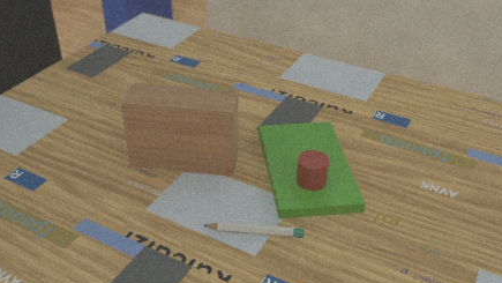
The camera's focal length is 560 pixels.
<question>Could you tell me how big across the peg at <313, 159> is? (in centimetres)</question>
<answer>3.1 centimeters</answer>
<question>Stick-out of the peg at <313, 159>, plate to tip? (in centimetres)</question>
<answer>2.8 centimeters</answer>
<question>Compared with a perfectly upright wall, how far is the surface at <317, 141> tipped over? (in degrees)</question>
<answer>90°</answer>
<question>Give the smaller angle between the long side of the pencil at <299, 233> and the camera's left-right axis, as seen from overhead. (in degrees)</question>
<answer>5°</answer>
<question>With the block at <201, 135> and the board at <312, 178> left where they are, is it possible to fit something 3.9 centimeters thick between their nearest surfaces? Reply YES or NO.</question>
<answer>NO</answer>
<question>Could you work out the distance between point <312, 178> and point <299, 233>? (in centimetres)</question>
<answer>6.0 centimeters</answer>
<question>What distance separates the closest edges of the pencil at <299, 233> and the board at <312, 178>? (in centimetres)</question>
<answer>1.7 centimeters</answer>
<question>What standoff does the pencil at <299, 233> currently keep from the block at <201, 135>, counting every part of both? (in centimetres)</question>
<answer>7.5 centimeters</answer>
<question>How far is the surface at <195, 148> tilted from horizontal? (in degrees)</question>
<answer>90°</answer>
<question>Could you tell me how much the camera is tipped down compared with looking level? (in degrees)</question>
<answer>36°</answer>
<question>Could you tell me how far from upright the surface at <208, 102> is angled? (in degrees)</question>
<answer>90°</answer>
